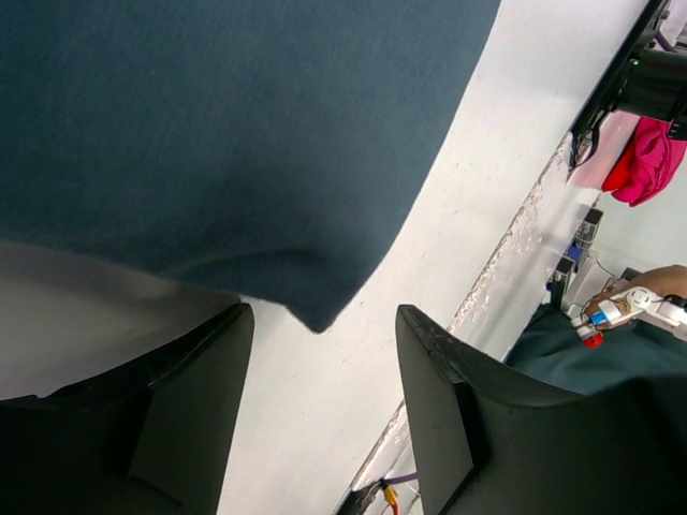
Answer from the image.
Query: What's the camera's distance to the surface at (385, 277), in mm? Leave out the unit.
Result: 232
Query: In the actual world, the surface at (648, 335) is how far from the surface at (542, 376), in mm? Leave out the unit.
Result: 339
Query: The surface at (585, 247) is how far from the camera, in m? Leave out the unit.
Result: 0.930
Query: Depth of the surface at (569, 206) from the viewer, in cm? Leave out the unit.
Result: 61.3
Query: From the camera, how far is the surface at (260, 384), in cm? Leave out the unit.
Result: 18.4
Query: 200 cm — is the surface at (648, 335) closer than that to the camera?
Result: yes
